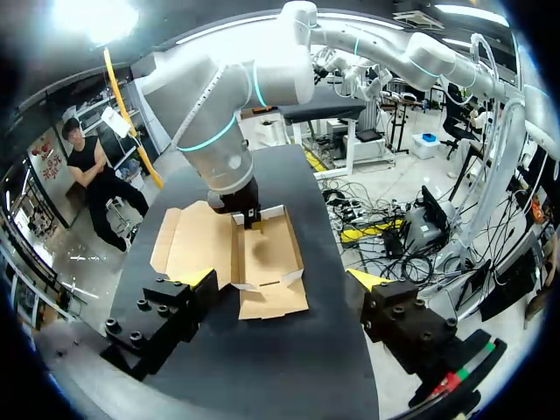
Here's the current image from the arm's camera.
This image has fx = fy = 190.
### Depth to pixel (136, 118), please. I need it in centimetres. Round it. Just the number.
267

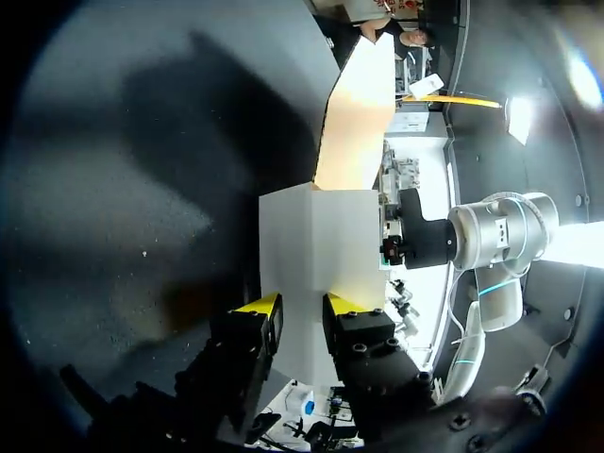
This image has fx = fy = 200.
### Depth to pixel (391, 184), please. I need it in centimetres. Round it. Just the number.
447

